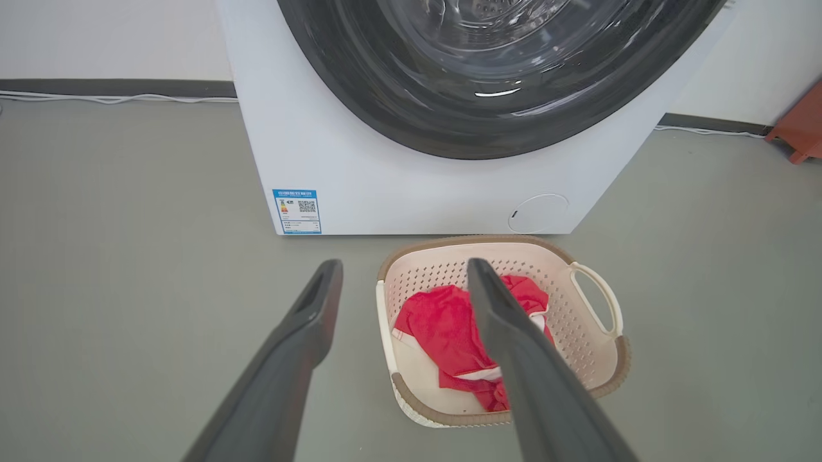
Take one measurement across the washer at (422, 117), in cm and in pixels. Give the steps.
Actual size ≈ 60.1 cm
Edges: (243, 117), (661, 117)
Size in the image = 661 - 243 = 418 px
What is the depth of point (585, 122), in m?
0.428
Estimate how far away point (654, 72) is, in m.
0.379
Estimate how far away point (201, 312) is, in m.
0.517
